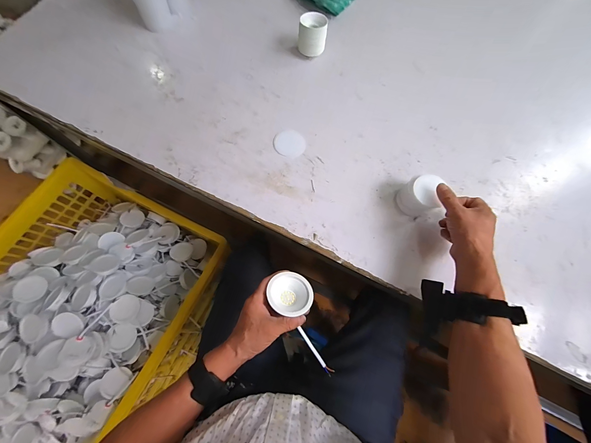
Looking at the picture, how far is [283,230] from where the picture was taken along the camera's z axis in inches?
18.15

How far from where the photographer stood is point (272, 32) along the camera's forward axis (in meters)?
0.616

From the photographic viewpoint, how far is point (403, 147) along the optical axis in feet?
1.745

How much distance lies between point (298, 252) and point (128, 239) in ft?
2.127

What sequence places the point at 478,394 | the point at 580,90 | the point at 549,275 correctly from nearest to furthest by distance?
the point at 478,394
the point at 549,275
the point at 580,90

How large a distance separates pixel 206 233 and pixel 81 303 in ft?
1.203

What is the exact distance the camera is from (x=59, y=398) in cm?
67.3

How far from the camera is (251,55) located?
0.589 metres

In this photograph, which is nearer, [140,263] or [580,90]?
[580,90]

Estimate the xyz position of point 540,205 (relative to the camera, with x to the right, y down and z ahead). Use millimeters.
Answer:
(462, -30, 494)

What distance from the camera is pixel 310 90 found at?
0.565 meters

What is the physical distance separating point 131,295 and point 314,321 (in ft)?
2.415

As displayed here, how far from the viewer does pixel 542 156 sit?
0.531 m

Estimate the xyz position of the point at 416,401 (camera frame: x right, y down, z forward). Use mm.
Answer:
(482, 718, 1046)

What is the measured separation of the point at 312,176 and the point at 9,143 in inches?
40.29

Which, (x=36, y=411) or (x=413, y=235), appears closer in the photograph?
(x=413, y=235)

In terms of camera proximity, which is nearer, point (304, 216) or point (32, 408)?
point (304, 216)

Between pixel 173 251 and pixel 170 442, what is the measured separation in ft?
2.099

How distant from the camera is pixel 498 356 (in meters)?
0.290

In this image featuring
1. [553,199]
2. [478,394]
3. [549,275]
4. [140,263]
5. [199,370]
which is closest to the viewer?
[478,394]

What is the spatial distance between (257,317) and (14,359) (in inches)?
28.56

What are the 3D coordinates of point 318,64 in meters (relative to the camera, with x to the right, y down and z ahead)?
(0.052, -0.352, 0.588)

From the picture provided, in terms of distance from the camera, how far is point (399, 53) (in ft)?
2.040
